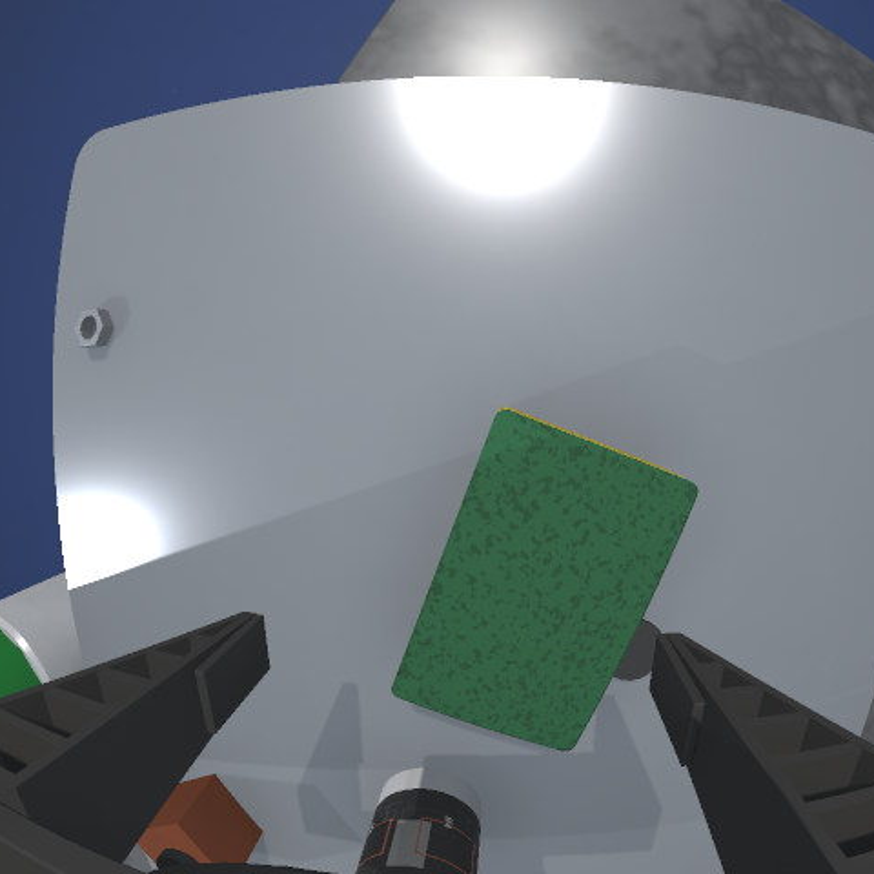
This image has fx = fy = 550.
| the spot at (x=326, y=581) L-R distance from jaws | 60 millimetres left |
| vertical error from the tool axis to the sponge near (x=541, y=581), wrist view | 4 millimetres up |
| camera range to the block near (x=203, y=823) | 191 millimetres |
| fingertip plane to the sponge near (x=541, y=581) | 45 millimetres |
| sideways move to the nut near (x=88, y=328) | 175 millimetres left |
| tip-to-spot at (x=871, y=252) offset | 168 millimetres right, then 124 millimetres up, then 86 millimetres forward |
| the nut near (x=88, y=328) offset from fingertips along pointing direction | 80 millimetres |
